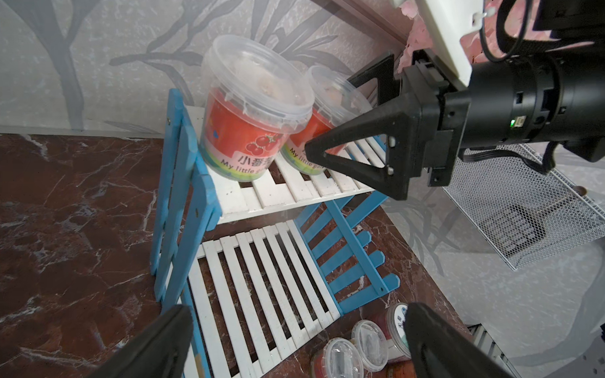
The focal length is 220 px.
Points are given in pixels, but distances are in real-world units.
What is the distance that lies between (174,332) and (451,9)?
199mm

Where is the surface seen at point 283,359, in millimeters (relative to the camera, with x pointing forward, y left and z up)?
(343, 30, -247)

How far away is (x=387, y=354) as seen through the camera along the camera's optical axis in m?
0.383

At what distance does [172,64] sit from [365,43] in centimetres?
51.4

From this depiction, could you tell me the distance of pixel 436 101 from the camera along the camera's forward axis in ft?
0.420

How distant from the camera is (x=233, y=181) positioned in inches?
6.30

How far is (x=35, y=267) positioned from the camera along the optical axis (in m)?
0.279

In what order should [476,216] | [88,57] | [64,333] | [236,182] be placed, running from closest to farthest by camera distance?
[236,182] < [64,333] < [88,57] < [476,216]

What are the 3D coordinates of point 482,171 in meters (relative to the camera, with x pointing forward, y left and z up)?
(0.610, -0.482, 0.044)

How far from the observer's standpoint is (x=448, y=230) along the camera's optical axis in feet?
2.338

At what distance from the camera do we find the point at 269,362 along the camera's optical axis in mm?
332

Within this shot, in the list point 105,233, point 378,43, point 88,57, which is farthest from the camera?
point 378,43

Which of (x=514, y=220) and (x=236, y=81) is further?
(x=514, y=220)

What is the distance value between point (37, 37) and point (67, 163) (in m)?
0.176

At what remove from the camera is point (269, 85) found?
136 mm

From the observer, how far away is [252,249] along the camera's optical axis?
1.429 feet

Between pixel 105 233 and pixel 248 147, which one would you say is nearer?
pixel 248 147

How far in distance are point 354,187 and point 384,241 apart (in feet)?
1.671

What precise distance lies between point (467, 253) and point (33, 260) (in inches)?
37.01

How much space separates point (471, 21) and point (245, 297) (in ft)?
1.316

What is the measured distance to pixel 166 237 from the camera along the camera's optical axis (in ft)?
0.717

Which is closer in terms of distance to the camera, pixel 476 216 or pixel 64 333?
pixel 64 333

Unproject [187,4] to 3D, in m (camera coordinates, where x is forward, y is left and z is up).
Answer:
(0.380, 0.199, 0.298)
